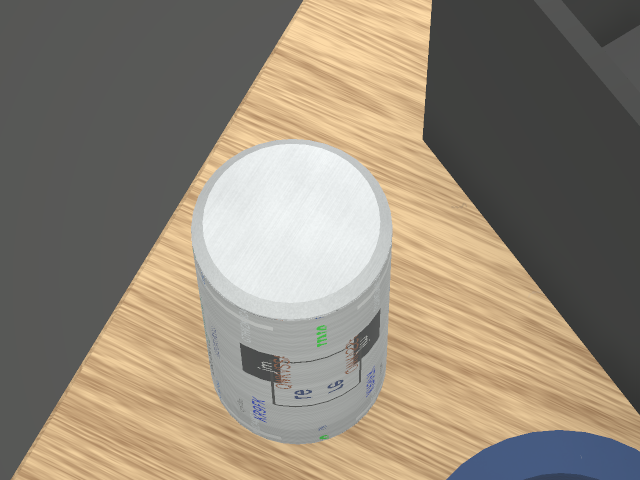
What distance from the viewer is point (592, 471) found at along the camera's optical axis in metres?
0.758

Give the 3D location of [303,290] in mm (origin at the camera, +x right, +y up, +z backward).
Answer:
(-5, -16, -683)

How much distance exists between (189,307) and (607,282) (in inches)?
6.50

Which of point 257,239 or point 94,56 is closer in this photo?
point 257,239

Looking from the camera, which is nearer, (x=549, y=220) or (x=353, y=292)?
(x=353, y=292)

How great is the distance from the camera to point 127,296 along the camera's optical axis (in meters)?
0.817

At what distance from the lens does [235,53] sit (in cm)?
175.1

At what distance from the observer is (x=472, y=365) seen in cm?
80.3

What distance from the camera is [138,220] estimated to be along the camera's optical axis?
168.5 centimetres

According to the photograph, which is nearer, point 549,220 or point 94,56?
point 549,220

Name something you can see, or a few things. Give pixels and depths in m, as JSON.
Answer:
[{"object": "can", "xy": [294, 288], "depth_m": 0.683}]

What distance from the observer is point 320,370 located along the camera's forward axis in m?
0.724

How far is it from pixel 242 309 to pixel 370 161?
0.560ft

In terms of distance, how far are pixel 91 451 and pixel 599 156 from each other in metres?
0.226

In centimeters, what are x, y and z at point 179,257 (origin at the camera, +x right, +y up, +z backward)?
(-5.4, -0.7, -82.4)

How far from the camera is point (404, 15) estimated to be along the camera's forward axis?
0.871m

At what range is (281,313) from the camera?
0.682 meters

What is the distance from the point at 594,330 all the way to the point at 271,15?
1.014 meters
